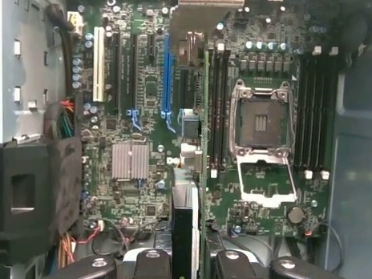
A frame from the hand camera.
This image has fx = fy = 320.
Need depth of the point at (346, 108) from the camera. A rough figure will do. The point at (346, 108) sits about 38cm away.
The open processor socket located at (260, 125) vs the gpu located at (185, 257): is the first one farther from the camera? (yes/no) yes
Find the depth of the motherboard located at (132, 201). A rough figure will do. It's about 39cm away.
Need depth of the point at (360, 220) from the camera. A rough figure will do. Somewhere near 34cm.
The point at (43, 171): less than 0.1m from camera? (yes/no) no
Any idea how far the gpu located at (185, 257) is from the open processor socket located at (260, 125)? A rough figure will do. About 29cm.
